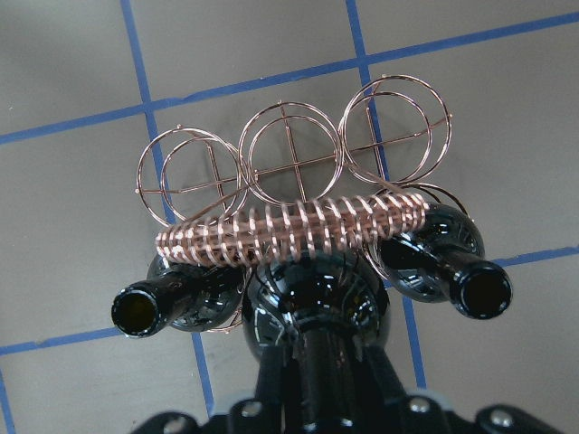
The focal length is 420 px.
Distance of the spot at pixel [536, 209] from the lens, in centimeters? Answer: 44.3 cm
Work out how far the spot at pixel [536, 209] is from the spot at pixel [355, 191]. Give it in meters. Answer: 0.193 m
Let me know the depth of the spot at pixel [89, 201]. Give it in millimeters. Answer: 468 mm
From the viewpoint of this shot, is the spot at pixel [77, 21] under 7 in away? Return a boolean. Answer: false
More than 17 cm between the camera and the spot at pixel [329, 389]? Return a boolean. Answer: false
